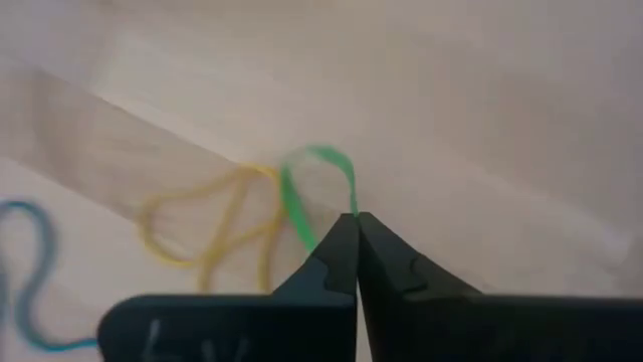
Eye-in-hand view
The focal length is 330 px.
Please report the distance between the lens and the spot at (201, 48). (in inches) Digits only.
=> 6.2
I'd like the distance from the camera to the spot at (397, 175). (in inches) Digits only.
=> 5.7
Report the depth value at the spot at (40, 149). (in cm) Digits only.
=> 16.2
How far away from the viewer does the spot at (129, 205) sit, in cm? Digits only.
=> 15.6
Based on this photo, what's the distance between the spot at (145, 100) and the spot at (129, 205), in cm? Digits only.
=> 5.2
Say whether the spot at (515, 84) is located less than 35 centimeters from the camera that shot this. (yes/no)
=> Yes.
